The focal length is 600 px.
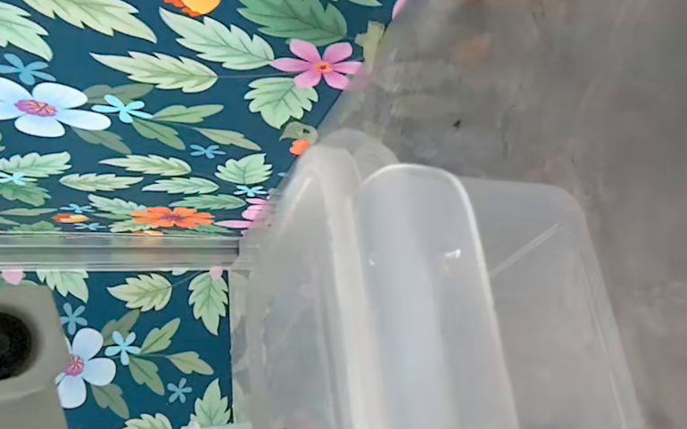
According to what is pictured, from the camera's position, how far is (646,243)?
5.87 inches

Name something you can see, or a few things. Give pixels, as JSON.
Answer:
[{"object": "box", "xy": [535, 385]}]

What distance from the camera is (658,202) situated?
147mm

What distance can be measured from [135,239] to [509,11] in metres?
0.669

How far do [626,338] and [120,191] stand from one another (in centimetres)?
56.5

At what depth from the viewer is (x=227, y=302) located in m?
0.848

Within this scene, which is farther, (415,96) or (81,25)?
(81,25)

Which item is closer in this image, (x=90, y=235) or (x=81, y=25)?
(x=81, y=25)

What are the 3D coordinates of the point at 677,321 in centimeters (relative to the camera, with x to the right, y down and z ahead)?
(8.5, 2.5, 13.8)

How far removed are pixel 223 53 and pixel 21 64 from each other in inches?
4.96

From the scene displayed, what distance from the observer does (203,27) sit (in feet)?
1.214

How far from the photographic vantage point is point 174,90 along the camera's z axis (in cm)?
44.5

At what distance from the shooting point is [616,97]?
6.40 inches

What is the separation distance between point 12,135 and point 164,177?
0.125 metres

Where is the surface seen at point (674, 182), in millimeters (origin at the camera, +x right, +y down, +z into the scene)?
(85, -8, 142)

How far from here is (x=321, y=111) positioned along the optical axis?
18.55 inches

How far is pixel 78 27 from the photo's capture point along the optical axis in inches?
14.78

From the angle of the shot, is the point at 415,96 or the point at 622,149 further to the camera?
the point at 415,96
